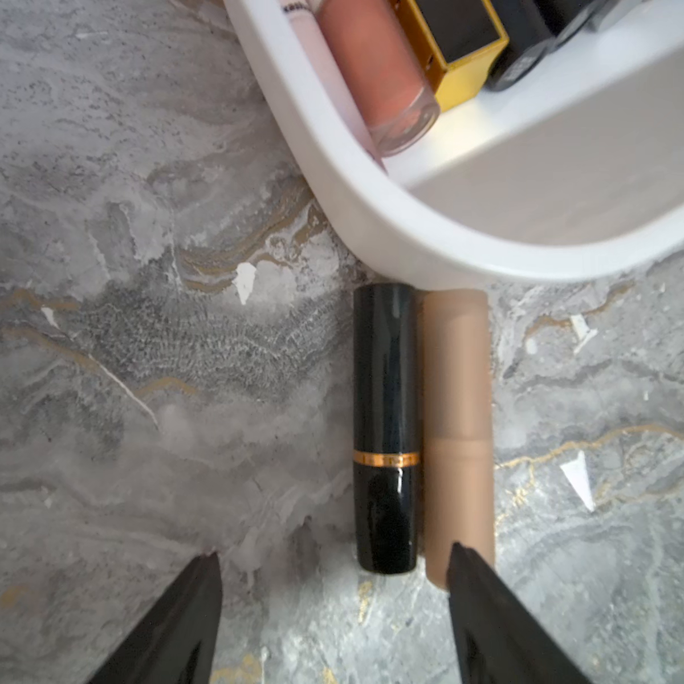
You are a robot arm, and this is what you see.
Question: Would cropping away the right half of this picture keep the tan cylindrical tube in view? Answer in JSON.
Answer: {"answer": "no"}

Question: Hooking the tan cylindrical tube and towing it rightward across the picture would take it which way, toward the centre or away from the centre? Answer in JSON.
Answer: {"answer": "away from the centre"}

